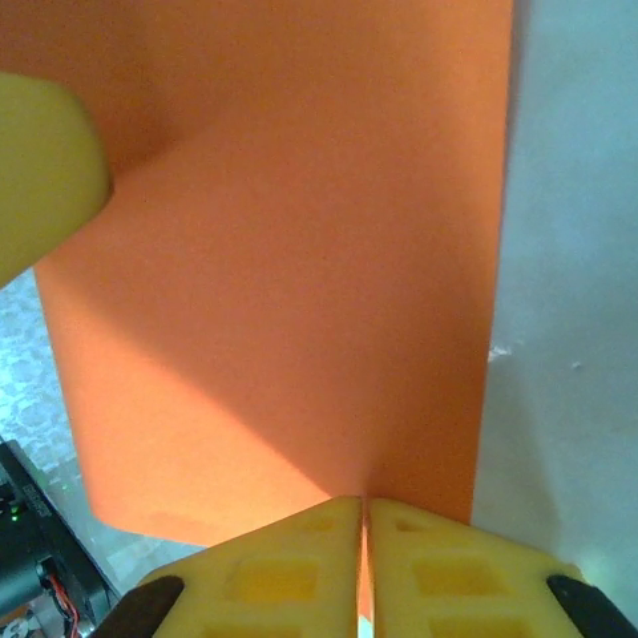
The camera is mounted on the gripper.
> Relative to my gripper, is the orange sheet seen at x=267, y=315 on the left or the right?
left
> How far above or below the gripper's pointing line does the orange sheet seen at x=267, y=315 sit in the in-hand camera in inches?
1.4 inches up
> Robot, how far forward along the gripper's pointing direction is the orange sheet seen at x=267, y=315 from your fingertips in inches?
about 0.5 inches
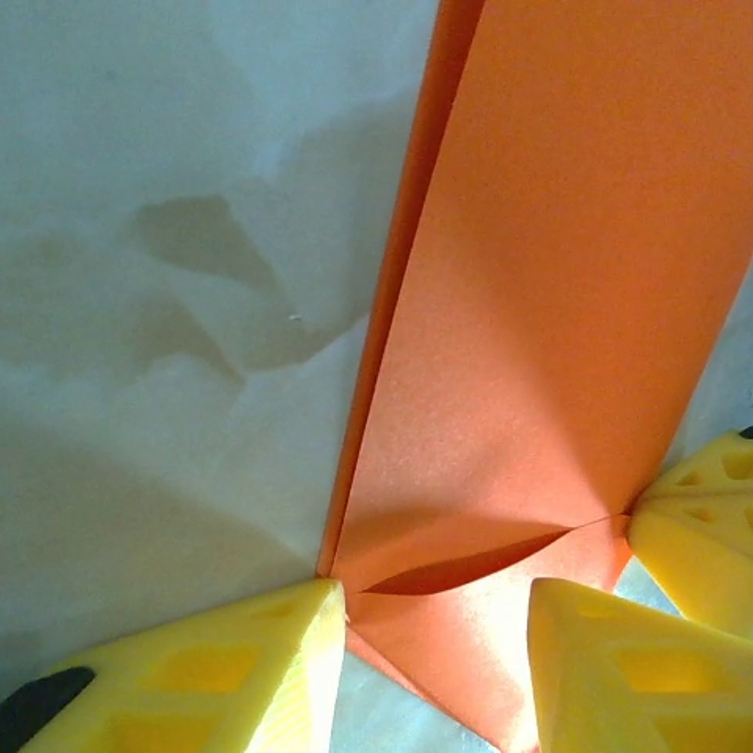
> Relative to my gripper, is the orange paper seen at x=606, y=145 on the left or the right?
right
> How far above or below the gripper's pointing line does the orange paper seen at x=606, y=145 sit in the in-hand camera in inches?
2.5 inches up
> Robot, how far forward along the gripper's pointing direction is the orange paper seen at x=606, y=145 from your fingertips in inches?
about 1.2 inches
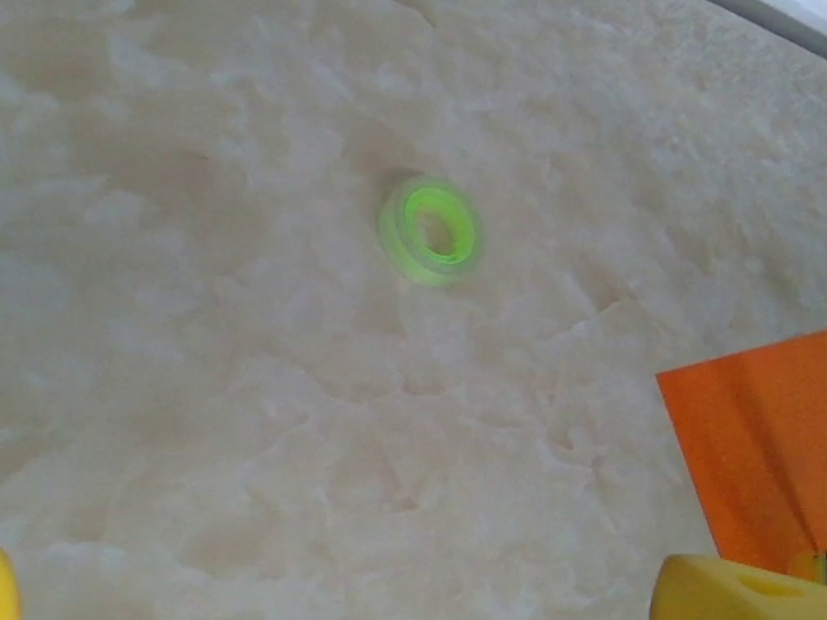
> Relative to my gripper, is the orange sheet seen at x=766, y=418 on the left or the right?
right
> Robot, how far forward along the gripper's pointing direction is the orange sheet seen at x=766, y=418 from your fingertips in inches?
about 8.9 inches
